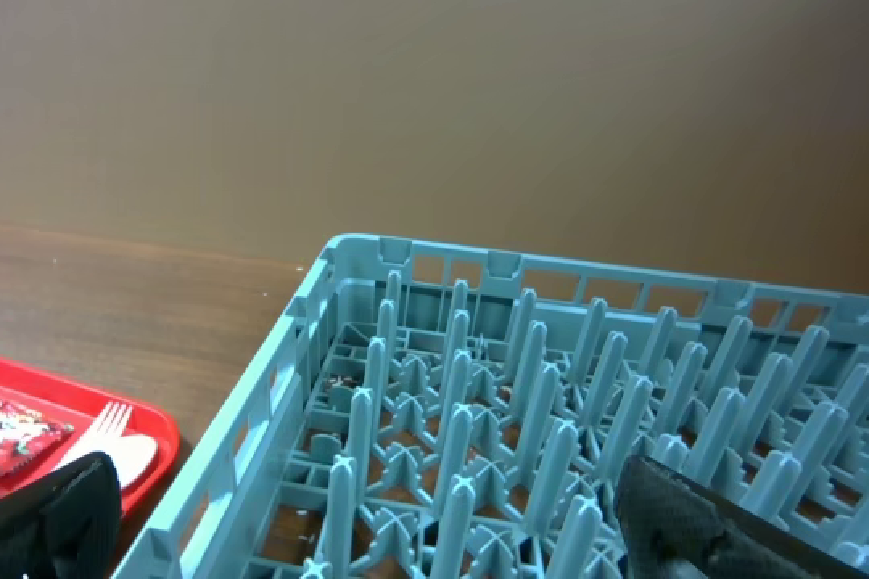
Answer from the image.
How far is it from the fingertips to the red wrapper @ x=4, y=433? 0.347 metres away.
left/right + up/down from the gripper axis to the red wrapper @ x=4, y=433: The gripper should go 0.241 metres to the left and 0.157 metres down.
